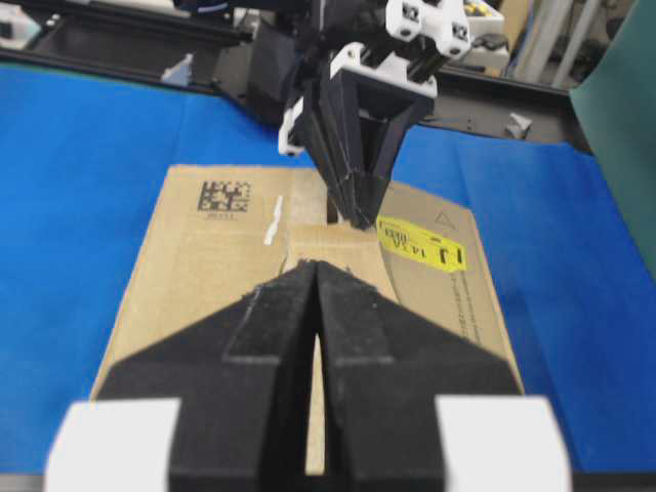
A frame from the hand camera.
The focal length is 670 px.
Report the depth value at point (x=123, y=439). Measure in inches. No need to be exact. 3 in
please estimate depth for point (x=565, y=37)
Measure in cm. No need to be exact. 268 cm
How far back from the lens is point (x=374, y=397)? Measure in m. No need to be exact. 0.09 m
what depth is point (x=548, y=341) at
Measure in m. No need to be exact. 0.53 m
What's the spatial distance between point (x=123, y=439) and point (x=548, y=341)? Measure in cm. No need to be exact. 49 cm
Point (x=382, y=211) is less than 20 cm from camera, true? no
